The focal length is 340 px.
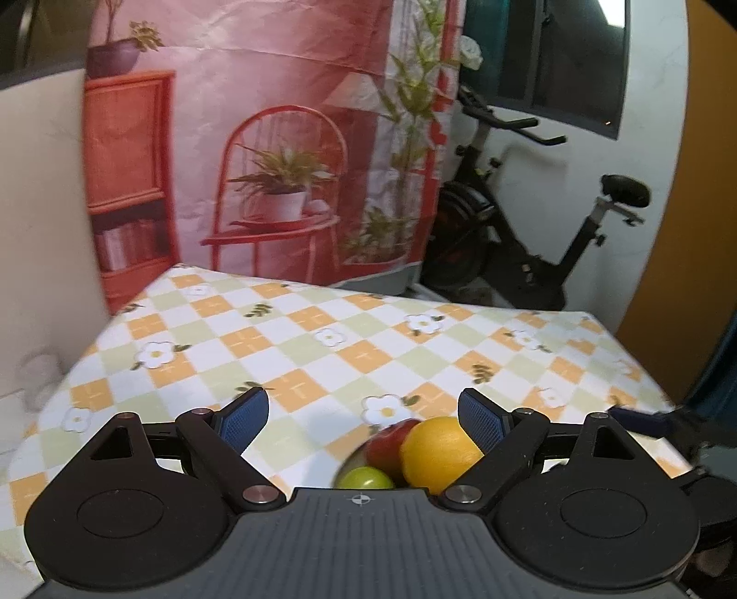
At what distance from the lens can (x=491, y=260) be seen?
4.613 feet

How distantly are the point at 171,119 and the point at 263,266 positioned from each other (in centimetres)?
50.9

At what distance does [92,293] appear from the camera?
0.808m

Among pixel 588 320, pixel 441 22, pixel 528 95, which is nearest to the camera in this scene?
pixel 588 320

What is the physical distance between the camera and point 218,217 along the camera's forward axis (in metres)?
0.812

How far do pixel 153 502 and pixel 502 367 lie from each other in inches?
18.81

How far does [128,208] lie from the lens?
0.627 m

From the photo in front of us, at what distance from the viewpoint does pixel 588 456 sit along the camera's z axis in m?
0.064

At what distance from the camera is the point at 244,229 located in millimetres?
887

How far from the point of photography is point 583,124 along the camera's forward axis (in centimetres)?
116.2

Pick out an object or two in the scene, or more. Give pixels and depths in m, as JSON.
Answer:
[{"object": "green fruit", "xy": [363, 479], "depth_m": 0.243}, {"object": "tablecloth", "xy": [294, 355], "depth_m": 0.434}, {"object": "lemon", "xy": [437, 454], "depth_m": 0.203}, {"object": "red apple", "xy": [387, 445], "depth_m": 0.261}, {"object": "exercise bike", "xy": [529, 258], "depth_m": 1.138}]

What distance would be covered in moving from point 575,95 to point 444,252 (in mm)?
1047

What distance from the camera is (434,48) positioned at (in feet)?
3.173

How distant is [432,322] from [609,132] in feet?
4.419

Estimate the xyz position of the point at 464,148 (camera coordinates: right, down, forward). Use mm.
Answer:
(436, -694, 1310)

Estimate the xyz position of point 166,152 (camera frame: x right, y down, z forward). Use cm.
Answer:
(-44.4, -36.0, 63.0)

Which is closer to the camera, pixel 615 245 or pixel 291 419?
pixel 291 419

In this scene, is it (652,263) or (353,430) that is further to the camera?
(652,263)
